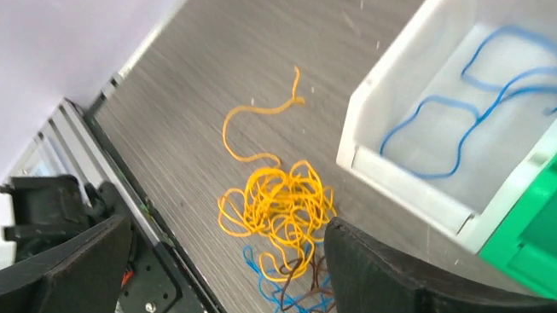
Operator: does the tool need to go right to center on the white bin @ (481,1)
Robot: Yes.
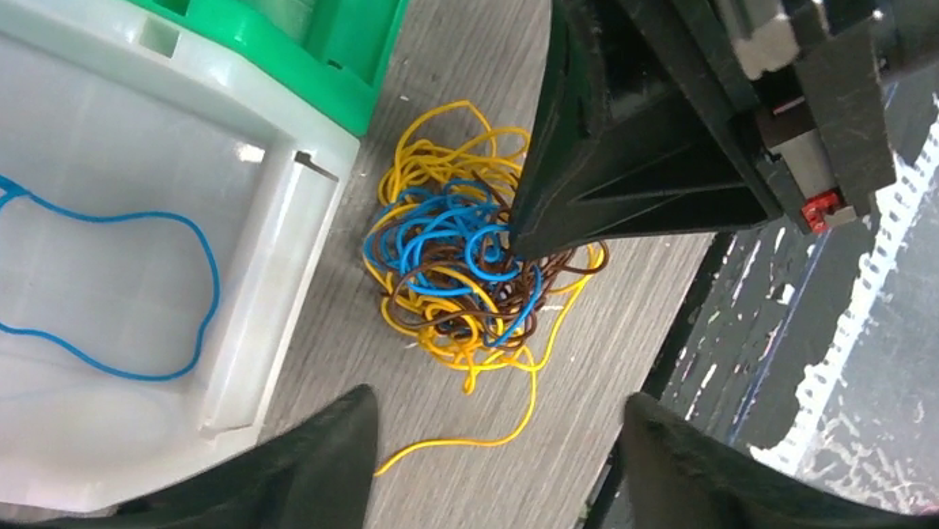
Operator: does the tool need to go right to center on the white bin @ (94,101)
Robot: No.
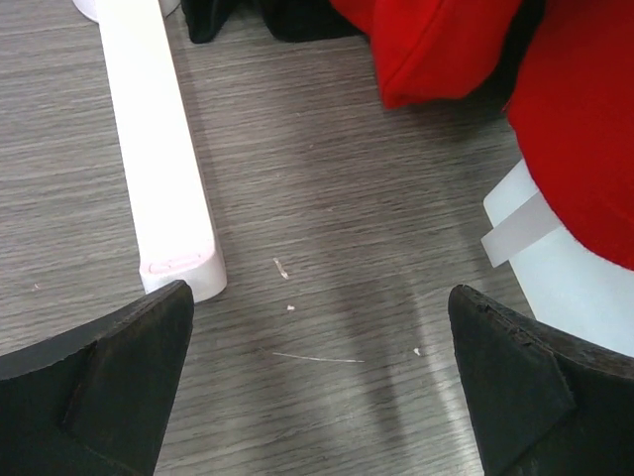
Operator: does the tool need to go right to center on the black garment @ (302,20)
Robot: No.
